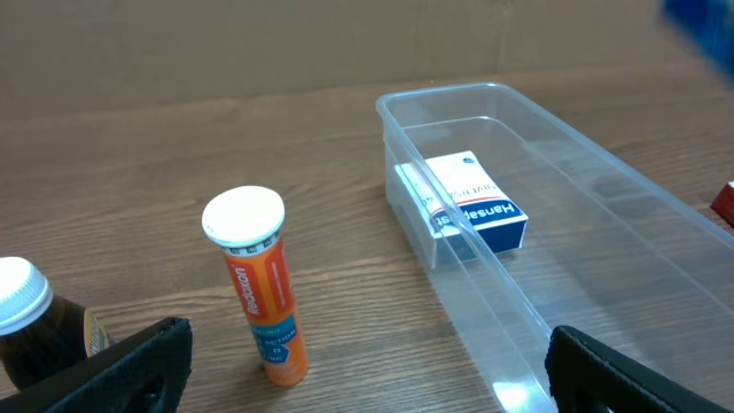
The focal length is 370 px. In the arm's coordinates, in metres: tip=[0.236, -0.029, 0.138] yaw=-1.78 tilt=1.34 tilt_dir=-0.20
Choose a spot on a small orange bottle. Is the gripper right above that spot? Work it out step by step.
Small orange bottle: pixel (243, 216)
Where the gripper would land: below the image
Gap right in the image ≈ -0.051 m
Gap up in the image ≈ 0.064 m
Image right, in the arm's axes = (cos(yaw), sin(yaw)) = (cos(-1.78), sin(-1.78)) = (-0.208, -0.978)
Image up, in the arm's axes = (-sin(yaw), cos(yaw)) = (0.978, -0.208)
Move = gap right × image right + gap up × image up = -0.051 × (-0.208, -0.978) + 0.064 × (0.978, -0.208) = (0.073, 0.037) m
Target = tip + move = (0.236, -0.029) + (0.073, 0.037) = (0.309, 0.008) m
Distance to move = √(0.073² + 0.037²) = 0.082 m
Lined up (within 0.02 m)? 0.082 ≥ 0.02, so no
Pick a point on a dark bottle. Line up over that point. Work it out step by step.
Dark bottle: pixel (54, 334)
Where the gripper would land: below the image
Gap right in the image ≈ -0.145 m
Gap up in the image ≈ 0.041 m
Image right, in the arm's axes = (cos(yaw), sin(yaw)) = (cos(-1.78), sin(-1.78)) = (-0.208, -0.978)
Image up, in the arm's axes = (-sin(yaw), cos(yaw)) = (0.978, -0.208)
Move = gap right × image right + gap up × image up = -0.145 × (-0.208, -0.978) + 0.041 × (0.978, -0.208) = (0.070, 0.133) m
Target = tip + move = (0.236, -0.029) + (0.070, 0.133) = (0.306, 0.104) m
Distance to move = √(0.070² + 0.133²) = 0.150 m
Lined up already (within 0.02 m)? 0.150 ≥ 0.02, so no
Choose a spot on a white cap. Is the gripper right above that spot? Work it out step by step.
White cap: pixel (26, 294)
Where the gripper would land: below the image
Gap right in the image ≈ -0.149 m
Gap up in the image ≈ 0.046 m
Image right, in the arm's axes = (cos(yaw), sin(yaw)) = (cos(-1.78), sin(-1.78)) = (-0.208, -0.978)
Image up, in the arm's axes = (-sin(yaw), cos(yaw)) = (0.978, -0.208)
Move = gap right × image right + gap up × image up = -0.149 × (-0.208, -0.978) + 0.046 × (0.978, -0.208) = (0.076, 0.136) m
Target = tip + move = (0.236, -0.029) + (0.076, 0.136) = (0.312, 0.107) m
Distance to move = √(0.076² + 0.136²) = 0.156 m
Lined up (within 0.02 m)? 0.156 ≥ 0.02, so no
